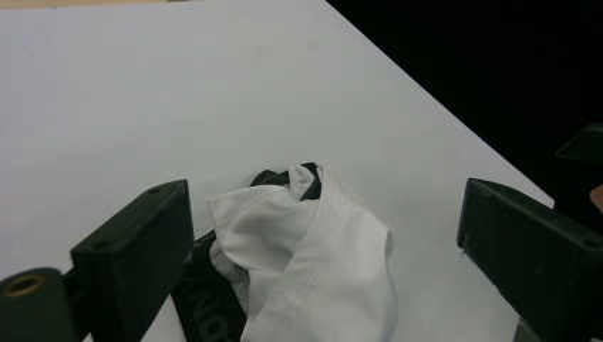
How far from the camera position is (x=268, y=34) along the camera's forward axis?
1.365 ft

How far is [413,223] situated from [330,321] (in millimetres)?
195

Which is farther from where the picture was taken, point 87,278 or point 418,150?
point 418,150

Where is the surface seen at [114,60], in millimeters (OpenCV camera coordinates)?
(-177, -105, 290)

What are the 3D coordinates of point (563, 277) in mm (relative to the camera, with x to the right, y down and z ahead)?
(53, 21, 62)

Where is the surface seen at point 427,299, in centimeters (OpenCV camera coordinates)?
(11.0, 11.3, 26.9)

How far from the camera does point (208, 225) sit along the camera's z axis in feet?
0.764

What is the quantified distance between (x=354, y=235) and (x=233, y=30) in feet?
1.094

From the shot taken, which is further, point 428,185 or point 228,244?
point 428,185

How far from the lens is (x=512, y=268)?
0.075 m

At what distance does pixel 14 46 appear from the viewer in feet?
0.844

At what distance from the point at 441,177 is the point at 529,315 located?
33.1 centimetres

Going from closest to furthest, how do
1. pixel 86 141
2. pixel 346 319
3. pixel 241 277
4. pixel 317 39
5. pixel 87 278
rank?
pixel 87 278 < pixel 346 319 < pixel 241 277 < pixel 86 141 < pixel 317 39

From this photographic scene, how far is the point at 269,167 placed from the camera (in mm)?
288

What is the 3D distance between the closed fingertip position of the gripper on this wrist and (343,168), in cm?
21.3

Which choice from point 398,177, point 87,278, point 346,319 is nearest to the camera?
point 87,278

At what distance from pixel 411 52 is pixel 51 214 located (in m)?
0.827

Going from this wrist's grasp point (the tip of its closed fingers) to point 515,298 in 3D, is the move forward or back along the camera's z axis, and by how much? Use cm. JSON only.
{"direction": "back", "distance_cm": 4.0}

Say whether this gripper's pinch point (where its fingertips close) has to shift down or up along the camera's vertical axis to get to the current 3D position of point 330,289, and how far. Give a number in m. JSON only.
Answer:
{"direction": "down", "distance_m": 0.051}

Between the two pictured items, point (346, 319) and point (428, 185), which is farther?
point (428, 185)

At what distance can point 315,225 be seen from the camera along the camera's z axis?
0.509 feet

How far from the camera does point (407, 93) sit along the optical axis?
0.467 m

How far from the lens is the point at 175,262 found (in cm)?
8.6

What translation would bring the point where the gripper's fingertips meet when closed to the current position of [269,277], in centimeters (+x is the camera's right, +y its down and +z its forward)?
(-2.6, 4.7, 4.4)

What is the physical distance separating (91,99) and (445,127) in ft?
1.419

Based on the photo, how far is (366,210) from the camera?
0.179 meters

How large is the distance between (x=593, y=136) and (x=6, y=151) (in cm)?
37.5
